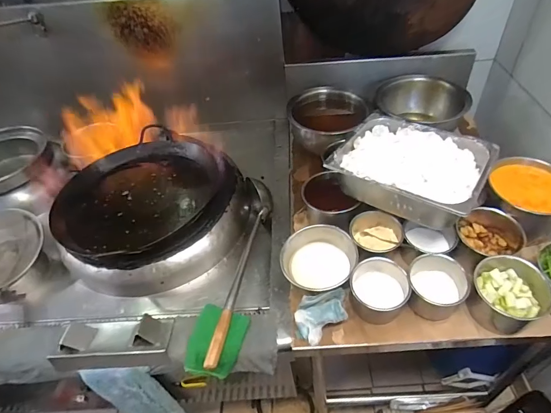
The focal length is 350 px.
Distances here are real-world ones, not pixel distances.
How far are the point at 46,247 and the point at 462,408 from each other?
1248 mm

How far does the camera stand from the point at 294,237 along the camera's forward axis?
2.693 ft

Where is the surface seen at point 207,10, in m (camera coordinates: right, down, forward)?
(-0.210, -0.619, 1.125)

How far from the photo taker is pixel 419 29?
3.512 ft

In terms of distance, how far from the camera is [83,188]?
1.057 m

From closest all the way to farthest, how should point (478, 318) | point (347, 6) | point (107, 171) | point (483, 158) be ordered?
point (478, 318), point (483, 158), point (347, 6), point (107, 171)

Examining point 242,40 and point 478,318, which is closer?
point 478,318

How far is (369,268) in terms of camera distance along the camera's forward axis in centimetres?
78.6

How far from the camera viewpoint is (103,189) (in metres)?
1.055

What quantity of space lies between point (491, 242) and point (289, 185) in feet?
1.845

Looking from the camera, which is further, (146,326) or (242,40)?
(242,40)

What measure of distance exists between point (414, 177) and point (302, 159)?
0.478 meters

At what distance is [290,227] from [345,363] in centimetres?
83.3

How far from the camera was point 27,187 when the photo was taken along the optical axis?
1.190m

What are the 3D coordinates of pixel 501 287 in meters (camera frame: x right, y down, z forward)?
(0.468, 0.168, 0.691)

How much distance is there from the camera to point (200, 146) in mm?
1095

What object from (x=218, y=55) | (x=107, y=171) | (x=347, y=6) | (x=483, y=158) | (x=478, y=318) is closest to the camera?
(x=478, y=318)

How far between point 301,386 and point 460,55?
1339 millimetres

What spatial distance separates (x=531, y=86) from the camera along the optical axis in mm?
1063

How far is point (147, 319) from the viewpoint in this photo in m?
0.794

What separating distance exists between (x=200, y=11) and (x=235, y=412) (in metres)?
1.418

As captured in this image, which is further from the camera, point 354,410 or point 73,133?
point 354,410

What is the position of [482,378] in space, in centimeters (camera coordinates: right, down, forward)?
(63.4, 52.5, 102.5)
